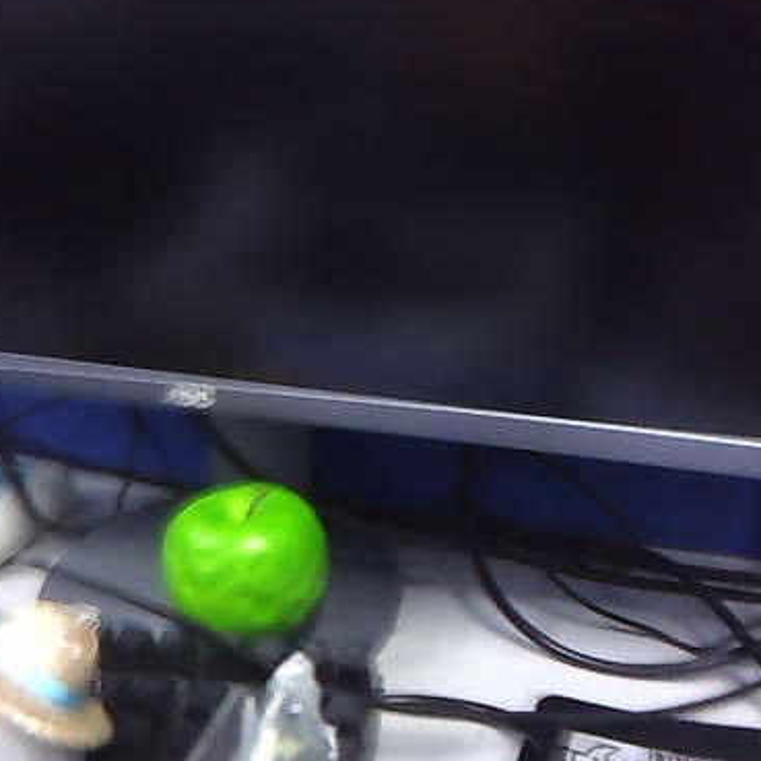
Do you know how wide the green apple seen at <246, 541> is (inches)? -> Just about 3.0 inches.
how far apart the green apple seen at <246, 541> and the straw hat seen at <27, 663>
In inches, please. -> About 4.9 inches.
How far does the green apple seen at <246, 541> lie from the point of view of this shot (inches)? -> Estimated at 17.0 inches.
